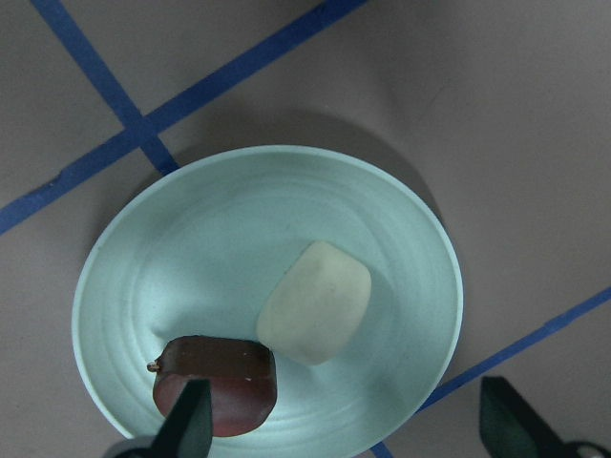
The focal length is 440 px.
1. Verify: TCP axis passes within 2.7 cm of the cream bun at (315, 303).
Yes.
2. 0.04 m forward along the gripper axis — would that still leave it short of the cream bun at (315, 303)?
Yes.
